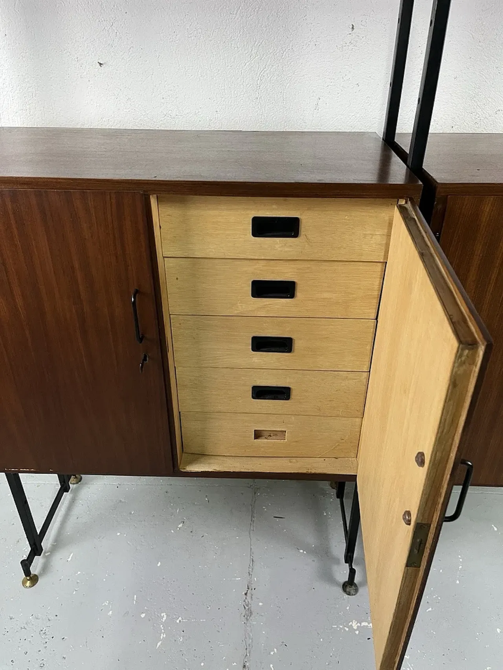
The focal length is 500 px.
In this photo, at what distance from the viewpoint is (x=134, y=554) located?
1.56 metres

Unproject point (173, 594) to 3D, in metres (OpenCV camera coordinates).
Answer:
(-0.23, 0.75, 1.45)

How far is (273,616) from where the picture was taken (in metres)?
1.39

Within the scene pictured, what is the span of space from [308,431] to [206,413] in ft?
0.89

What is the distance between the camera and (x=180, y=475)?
1363 millimetres

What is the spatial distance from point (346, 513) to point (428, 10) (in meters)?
1.52

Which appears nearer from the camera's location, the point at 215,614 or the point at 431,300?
the point at 431,300

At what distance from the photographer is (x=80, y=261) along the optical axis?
1.05m

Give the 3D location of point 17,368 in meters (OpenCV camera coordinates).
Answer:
(-0.56, 0.08, 1.21)

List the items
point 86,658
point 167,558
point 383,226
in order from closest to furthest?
1. point 383,226
2. point 86,658
3. point 167,558

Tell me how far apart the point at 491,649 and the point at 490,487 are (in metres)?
0.61

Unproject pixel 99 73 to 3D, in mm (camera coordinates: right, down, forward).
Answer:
(-431, -742, 1426)

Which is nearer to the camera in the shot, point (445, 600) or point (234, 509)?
point (445, 600)

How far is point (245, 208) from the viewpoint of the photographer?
1.01 m

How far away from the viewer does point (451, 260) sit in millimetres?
1056

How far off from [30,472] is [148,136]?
0.97 meters

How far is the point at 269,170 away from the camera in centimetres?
105

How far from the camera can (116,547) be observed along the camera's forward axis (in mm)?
1578

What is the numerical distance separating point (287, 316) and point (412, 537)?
21.6 inches

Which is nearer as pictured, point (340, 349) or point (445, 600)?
point (340, 349)

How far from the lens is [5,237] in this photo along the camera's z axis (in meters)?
1.03

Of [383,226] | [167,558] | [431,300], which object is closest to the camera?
[431,300]

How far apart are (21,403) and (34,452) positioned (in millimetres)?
161
